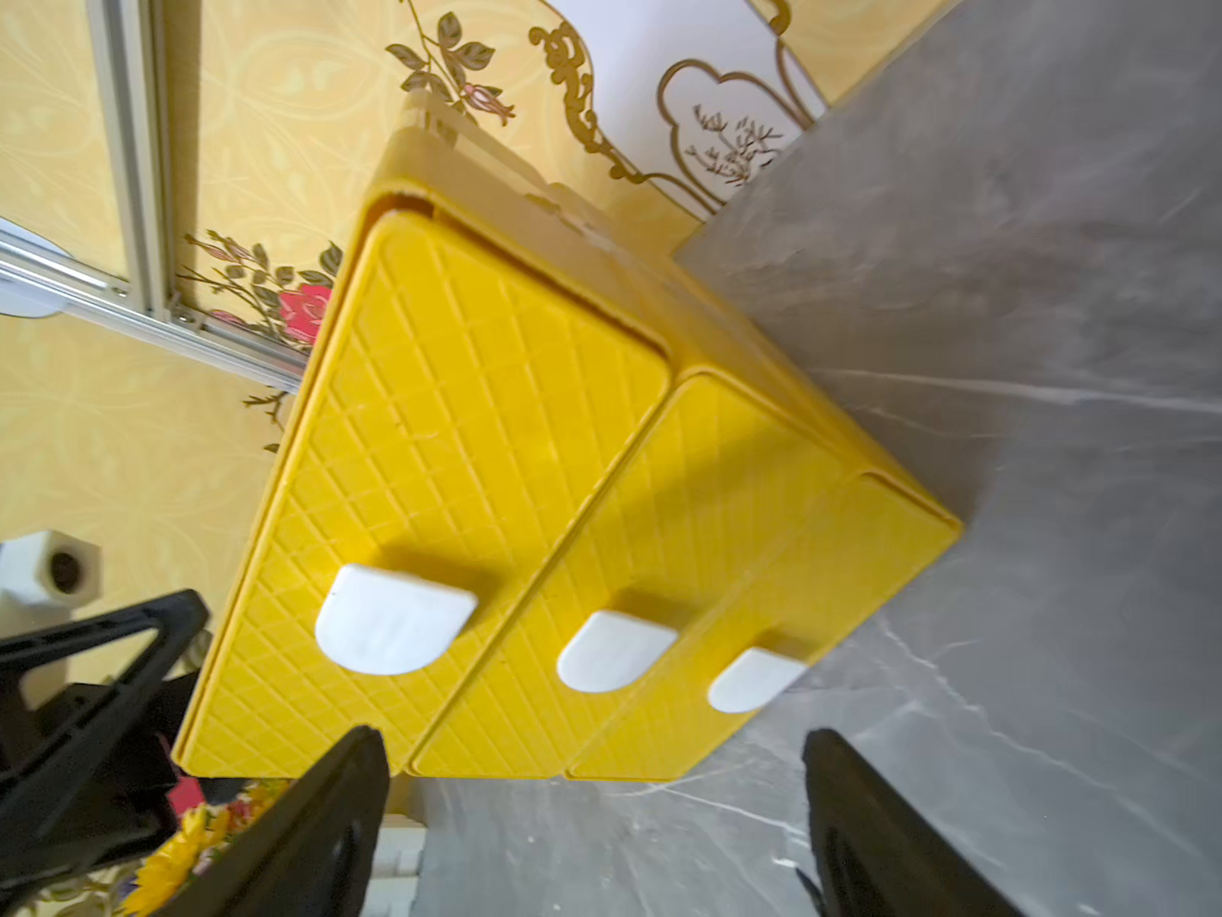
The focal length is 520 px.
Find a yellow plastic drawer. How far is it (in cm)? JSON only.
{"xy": [869, 539], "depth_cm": 17.6}
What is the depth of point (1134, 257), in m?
0.182
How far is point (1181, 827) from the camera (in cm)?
13.7
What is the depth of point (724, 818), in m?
0.245
